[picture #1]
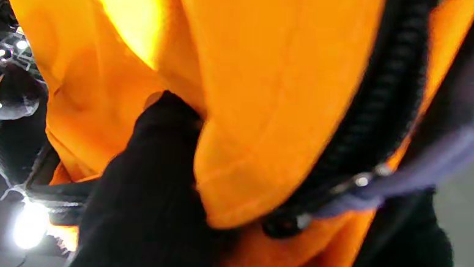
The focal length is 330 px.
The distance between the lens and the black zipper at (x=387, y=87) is 55 mm.
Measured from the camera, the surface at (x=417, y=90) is 55 mm away.
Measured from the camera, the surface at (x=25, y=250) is 2992 mm away.
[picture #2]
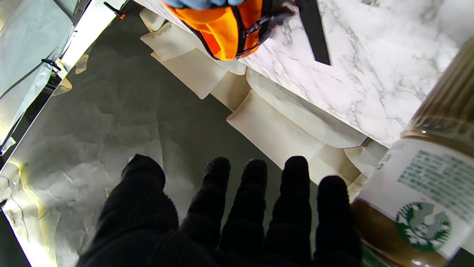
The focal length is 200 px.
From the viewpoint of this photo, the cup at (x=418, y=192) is 96 mm away.
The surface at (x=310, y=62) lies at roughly 289 mm from the camera.
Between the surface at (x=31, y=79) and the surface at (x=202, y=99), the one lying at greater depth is the surface at (x=31, y=79).
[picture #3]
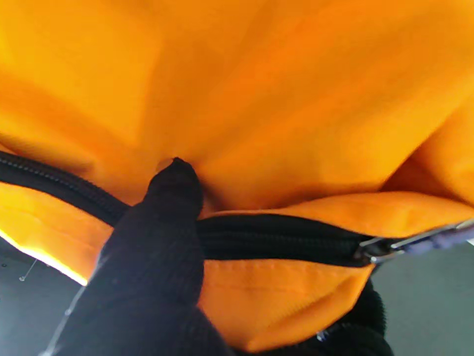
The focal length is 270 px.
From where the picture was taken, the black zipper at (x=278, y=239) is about 92 mm away.
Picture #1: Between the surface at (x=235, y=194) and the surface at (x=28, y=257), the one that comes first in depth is the surface at (x=235, y=194).
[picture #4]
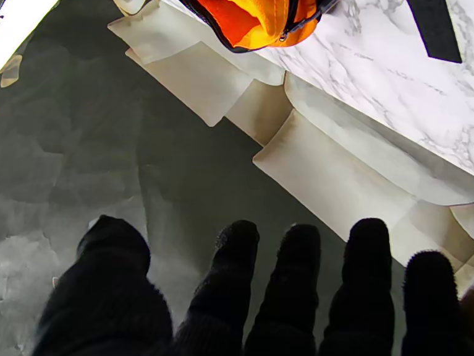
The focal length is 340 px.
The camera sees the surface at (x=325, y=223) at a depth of 642 mm.
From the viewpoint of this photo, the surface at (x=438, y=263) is 105 mm away.
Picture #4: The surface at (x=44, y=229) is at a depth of 831 mm.
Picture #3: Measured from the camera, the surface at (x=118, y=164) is 111 mm away.
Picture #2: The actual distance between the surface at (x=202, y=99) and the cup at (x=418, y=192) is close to 719 mm.
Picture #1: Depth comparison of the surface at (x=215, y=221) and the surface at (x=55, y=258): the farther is the surface at (x=55, y=258).
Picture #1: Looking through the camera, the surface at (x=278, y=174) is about 65 mm away.
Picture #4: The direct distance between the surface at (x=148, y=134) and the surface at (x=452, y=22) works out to 690 mm.
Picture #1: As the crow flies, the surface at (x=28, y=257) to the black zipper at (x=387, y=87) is 3577 mm.
